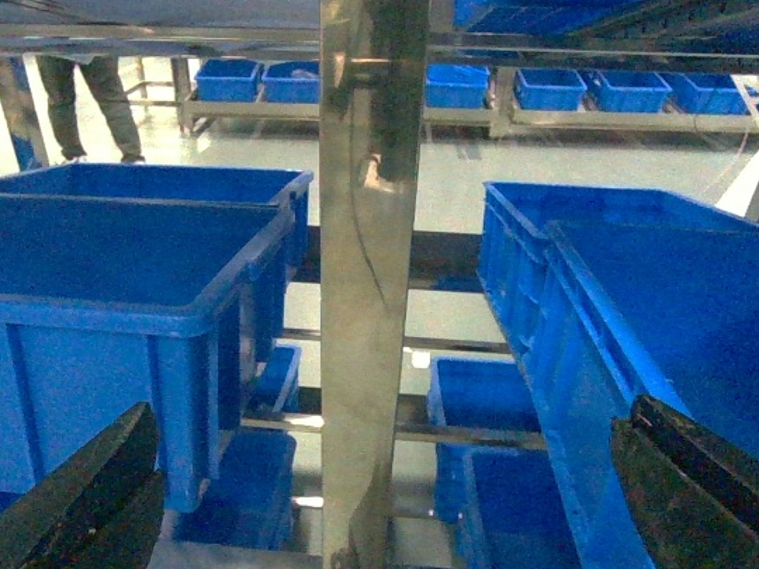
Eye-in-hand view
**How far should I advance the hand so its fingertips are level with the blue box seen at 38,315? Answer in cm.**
23 centimeters

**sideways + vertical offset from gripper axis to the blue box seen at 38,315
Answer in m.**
left: 0.20 meters, down: 0.14 meters

